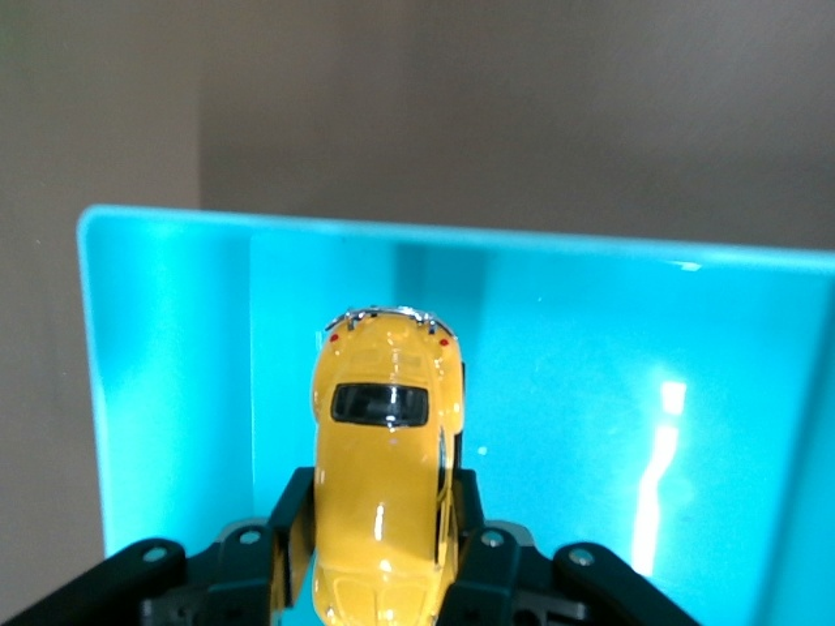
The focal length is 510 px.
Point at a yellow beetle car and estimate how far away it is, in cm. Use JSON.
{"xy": [389, 368], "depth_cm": 14.1}
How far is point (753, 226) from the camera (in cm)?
21.5
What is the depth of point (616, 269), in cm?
23.8
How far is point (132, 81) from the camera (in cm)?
31.2
